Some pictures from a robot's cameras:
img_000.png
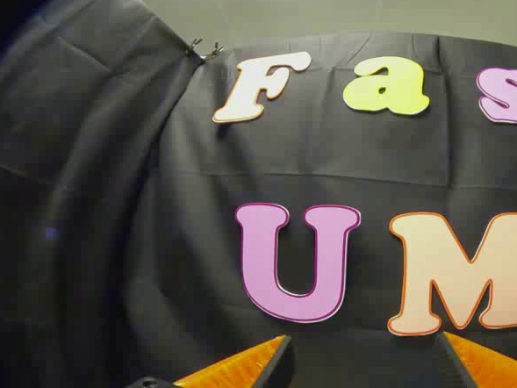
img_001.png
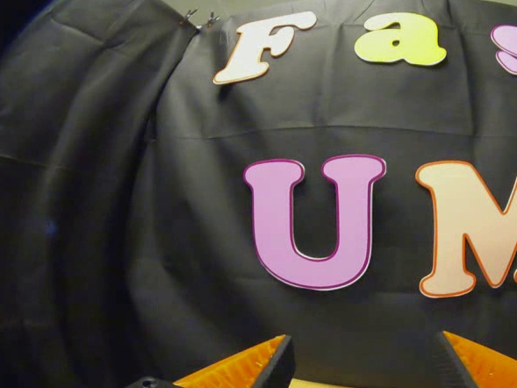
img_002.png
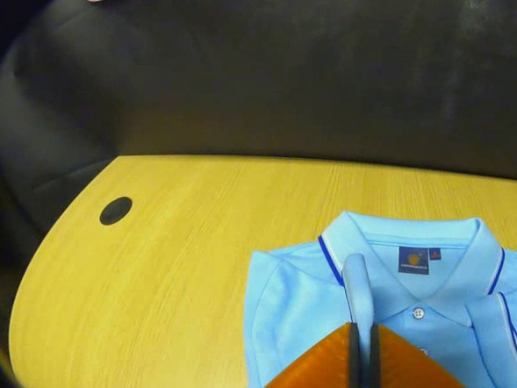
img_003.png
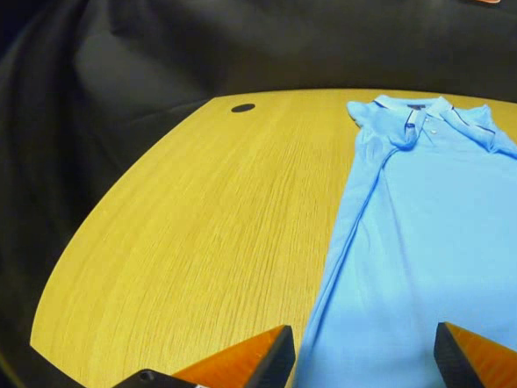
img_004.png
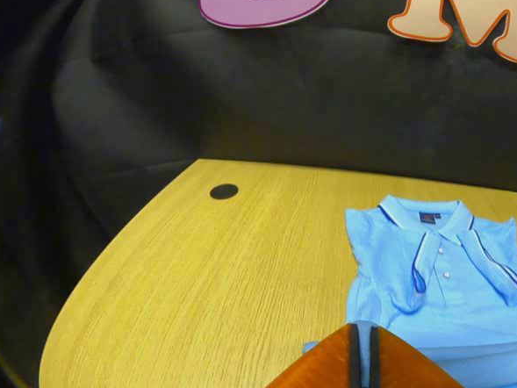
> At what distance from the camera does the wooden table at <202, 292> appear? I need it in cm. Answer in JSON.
{"answer_cm": 31.4}
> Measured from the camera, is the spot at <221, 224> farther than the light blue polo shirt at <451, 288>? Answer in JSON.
{"answer": true}
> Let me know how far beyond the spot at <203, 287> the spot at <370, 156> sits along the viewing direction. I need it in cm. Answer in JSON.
{"answer_cm": 20.3}
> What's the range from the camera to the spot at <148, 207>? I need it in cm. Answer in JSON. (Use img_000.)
{"answer_cm": 82.3}
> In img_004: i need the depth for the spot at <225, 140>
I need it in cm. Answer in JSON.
{"answer_cm": 61.0}
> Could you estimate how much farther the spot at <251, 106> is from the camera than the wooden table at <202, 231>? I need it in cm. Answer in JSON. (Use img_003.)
{"answer_cm": 31.9}
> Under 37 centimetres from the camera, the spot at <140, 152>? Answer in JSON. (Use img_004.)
{"answer": false}
